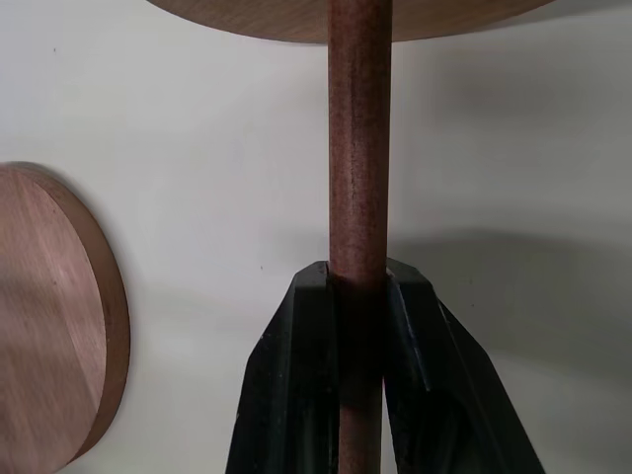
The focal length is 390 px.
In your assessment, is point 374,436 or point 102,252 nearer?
point 374,436

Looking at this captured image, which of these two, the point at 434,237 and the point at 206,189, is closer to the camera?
the point at 434,237

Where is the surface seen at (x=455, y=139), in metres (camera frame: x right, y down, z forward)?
(0.039, -0.026, 0.106)

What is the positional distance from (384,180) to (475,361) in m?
0.04

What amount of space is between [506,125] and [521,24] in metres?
0.03

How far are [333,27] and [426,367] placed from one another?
2.45 inches

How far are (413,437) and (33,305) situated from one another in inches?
7.14

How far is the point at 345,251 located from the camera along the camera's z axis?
3.04 inches

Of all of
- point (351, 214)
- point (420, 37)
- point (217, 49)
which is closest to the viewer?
point (351, 214)

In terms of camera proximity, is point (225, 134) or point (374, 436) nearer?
point (374, 436)

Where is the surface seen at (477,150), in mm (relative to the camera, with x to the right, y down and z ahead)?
(45, -24, 106)

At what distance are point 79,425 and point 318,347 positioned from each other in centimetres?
16.4

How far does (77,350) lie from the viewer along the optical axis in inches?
6.62

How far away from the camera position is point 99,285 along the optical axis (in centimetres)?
16.1

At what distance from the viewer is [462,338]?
0.07 m

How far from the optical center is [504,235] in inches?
4.30

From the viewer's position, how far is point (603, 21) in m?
0.10

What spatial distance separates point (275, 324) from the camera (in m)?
0.07

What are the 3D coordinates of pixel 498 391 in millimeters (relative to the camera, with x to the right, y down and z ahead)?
(30, 25, 61)

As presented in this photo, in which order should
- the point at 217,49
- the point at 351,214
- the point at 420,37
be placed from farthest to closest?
the point at 217,49 → the point at 420,37 → the point at 351,214

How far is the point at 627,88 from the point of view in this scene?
9.8 centimetres

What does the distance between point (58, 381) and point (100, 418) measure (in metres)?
0.03

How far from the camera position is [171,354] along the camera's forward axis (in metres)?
0.16
